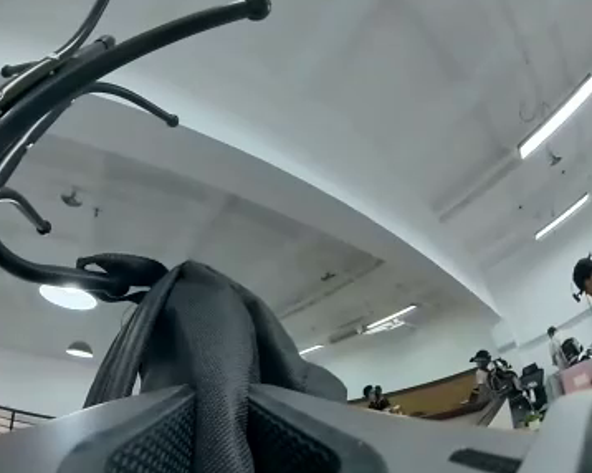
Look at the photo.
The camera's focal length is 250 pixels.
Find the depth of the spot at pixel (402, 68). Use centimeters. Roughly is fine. 225 centimeters
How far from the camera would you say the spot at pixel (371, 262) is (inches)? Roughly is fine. 177 inches
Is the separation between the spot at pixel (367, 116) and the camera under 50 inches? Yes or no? no
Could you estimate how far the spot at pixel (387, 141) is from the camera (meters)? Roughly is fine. 2.85 meters
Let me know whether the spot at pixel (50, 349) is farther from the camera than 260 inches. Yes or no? no
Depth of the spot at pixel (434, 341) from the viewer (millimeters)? 5317 millimeters
